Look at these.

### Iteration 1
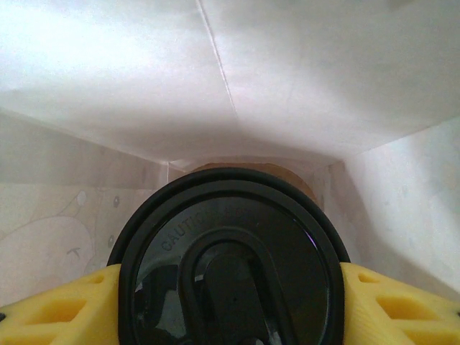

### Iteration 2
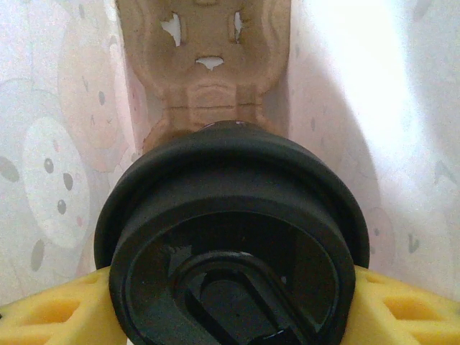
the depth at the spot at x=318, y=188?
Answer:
Approximately 8.2 centimetres
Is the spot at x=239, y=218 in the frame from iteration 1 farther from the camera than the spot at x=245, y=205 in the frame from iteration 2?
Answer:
Yes

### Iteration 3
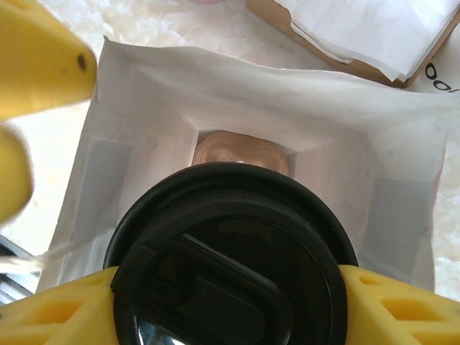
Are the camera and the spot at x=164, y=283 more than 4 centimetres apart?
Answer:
Yes
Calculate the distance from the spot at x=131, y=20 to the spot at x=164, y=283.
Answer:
Approximately 36.9 centimetres
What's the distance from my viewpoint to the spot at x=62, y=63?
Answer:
Approximately 8.4 centimetres
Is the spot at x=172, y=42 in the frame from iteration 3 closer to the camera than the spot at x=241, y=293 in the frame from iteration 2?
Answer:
No
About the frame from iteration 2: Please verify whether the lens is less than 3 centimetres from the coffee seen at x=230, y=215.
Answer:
No
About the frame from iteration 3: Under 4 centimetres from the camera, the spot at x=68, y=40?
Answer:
No
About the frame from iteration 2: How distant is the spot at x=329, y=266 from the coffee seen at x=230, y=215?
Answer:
Approximately 2.9 centimetres
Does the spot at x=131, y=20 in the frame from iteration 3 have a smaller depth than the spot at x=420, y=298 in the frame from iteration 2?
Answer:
No
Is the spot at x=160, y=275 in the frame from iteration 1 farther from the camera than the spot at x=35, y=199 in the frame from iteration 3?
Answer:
No
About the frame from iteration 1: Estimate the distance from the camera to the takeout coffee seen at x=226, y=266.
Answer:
Approximately 7.9 centimetres
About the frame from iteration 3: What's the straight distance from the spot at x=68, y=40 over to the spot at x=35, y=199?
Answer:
Approximately 34.8 centimetres
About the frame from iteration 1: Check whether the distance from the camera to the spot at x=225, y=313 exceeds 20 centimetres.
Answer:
No
